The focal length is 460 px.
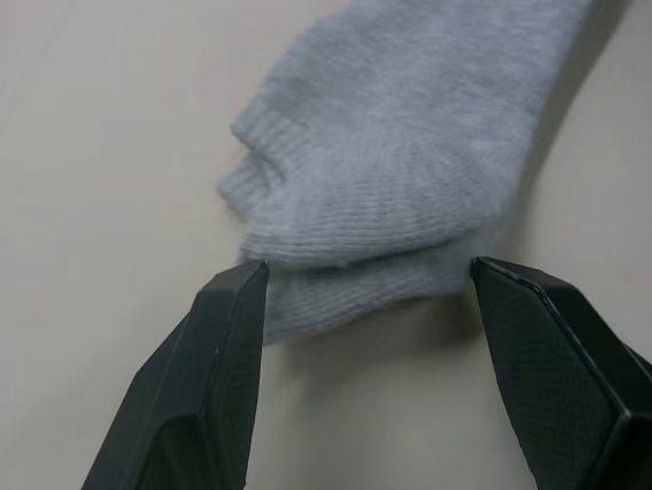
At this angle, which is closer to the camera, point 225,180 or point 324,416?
point 324,416

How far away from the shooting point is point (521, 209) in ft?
0.343

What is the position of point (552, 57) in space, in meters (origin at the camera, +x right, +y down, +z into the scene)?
(0.059, -0.049, 0.117)

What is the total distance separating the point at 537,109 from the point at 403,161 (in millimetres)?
43

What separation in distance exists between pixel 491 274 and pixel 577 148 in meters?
0.045

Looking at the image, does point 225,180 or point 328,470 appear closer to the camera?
point 328,470

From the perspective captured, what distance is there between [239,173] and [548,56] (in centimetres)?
9.0

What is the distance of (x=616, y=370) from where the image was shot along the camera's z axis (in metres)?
0.061

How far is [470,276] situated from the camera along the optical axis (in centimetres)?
10.1

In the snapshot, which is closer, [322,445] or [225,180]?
[322,445]

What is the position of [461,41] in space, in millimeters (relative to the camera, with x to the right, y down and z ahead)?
(37, -56, 123)

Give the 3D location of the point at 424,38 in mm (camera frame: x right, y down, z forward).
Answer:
(28, -58, 126)

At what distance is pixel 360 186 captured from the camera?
3.70 inches

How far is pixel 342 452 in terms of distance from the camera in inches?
3.93

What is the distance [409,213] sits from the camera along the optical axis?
0.090m

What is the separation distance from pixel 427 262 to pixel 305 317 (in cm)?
3.1

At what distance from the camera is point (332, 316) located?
10.6cm

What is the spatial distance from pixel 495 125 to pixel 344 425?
78mm

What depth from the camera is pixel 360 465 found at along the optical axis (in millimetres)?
97

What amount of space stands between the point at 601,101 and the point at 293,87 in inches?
3.14

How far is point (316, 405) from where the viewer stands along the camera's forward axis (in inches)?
4.12
